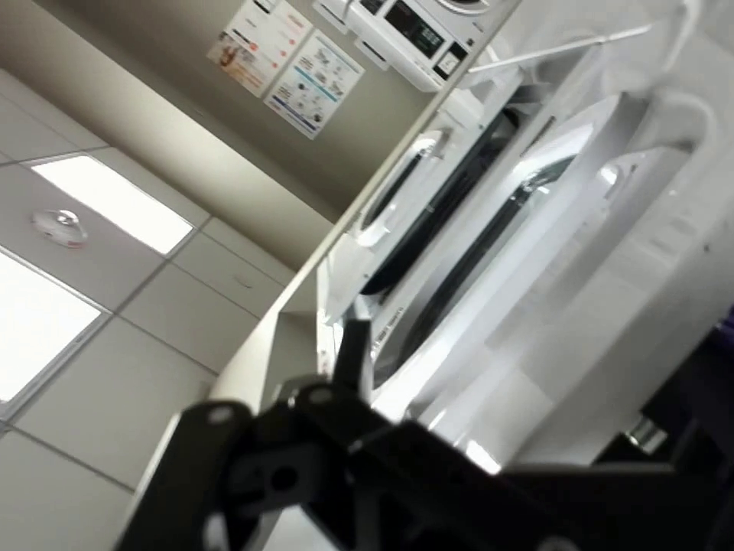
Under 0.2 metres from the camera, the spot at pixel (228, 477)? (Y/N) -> Y
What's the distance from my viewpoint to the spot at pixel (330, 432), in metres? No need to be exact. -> 0.11 metres
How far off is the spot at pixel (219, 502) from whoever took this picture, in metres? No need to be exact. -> 0.09 metres
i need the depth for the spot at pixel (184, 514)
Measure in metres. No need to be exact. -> 0.09 metres
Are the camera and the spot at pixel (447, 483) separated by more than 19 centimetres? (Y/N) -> N
